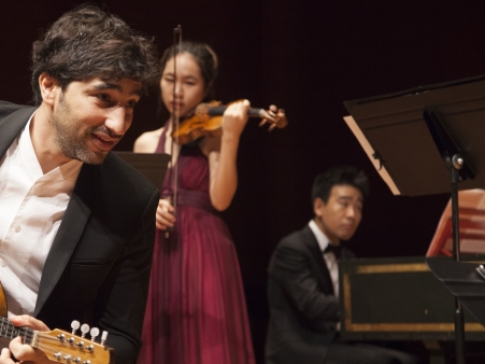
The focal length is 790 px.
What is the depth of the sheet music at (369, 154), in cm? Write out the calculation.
Endpoints: (347, 116), (398, 195)
Actual size ≈ 37.0 cm
Size in pixels = √((398 - 347)² + (195 - 116)²) = 94 px
Depth = focal length · actual size / size in pixels = 790 · 37.0 / 94 = 311.0 cm
